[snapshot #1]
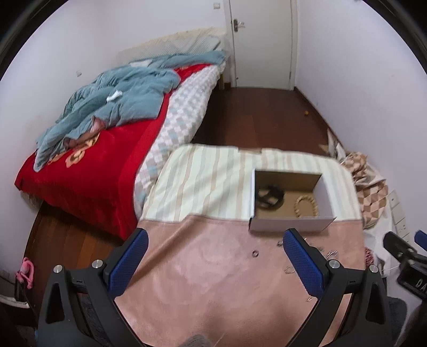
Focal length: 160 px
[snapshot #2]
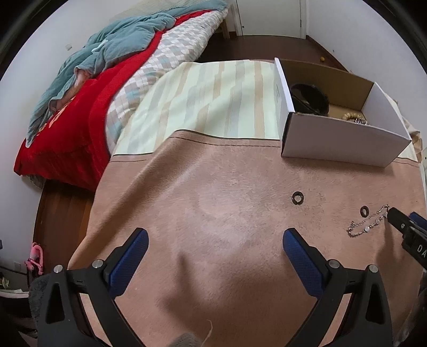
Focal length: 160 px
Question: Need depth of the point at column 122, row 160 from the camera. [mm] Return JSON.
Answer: {"value_mm": 220}

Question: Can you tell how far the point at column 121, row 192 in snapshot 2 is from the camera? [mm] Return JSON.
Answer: {"value_mm": 171}

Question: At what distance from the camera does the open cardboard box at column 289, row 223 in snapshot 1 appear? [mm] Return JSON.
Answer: {"value_mm": 280}

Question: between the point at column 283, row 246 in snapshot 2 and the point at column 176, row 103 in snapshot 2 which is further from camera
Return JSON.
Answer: {"value": "point at column 176, row 103 in snapshot 2"}

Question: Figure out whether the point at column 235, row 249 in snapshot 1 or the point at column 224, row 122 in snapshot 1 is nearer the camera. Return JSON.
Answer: {"value": "point at column 235, row 249 in snapshot 1"}

